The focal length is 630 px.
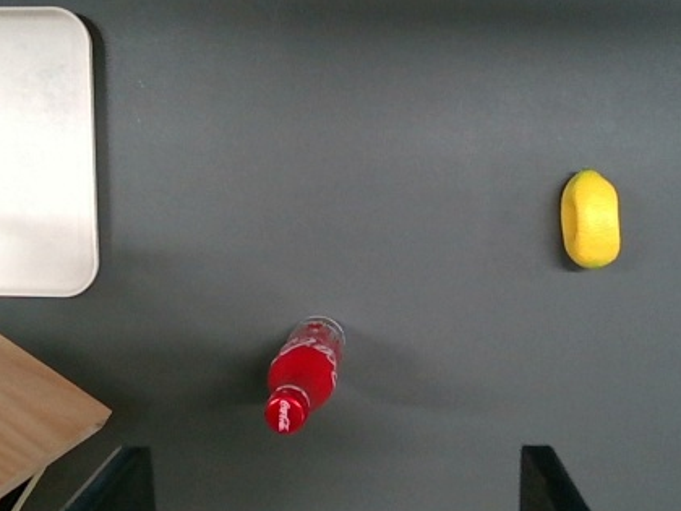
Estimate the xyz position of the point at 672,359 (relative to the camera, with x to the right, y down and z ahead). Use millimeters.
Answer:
(315, 99, 578)

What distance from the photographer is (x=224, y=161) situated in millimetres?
589

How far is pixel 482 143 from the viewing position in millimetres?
569

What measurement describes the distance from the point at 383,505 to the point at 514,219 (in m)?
0.31

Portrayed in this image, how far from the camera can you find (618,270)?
1.877ft

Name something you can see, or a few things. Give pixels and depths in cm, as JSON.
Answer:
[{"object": "red bottle", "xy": [302, 377], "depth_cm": 45.7}, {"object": "yellow lemon", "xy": [591, 218], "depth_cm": 51.7}]

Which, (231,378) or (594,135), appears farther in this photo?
(231,378)

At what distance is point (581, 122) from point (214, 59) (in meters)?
0.34

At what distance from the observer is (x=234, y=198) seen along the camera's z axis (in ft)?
1.94

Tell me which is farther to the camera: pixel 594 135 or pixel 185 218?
pixel 185 218

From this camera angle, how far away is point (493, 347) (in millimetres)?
590

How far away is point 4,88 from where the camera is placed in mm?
597

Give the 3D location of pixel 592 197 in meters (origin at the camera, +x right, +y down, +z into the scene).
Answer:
(0.214, -0.050, 0.519)

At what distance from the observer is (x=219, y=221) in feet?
1.96

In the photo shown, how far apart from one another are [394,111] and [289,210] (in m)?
0.13

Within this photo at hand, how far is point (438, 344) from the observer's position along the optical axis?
1.949 ft

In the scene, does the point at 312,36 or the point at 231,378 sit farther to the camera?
the point at 231,378

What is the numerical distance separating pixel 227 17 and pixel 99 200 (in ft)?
0.69
